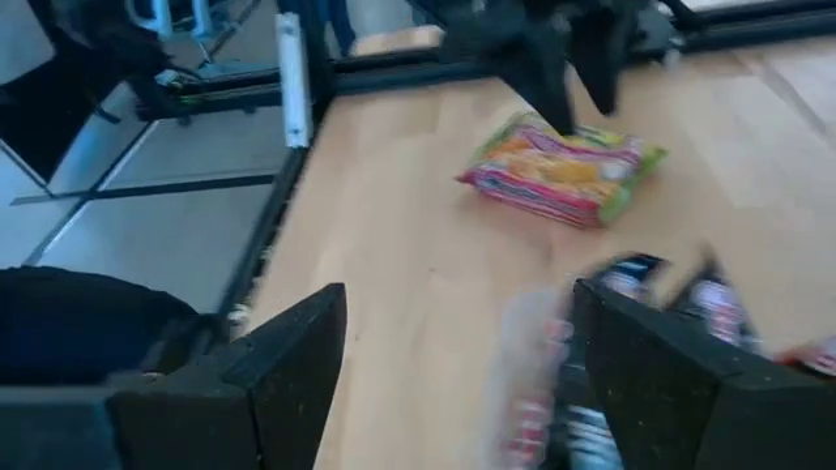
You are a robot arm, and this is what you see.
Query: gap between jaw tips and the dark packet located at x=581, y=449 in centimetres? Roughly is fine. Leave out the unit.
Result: 6
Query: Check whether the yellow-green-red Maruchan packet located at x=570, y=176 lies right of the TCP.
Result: yes
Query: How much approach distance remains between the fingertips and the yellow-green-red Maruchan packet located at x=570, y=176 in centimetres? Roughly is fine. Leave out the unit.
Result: 22
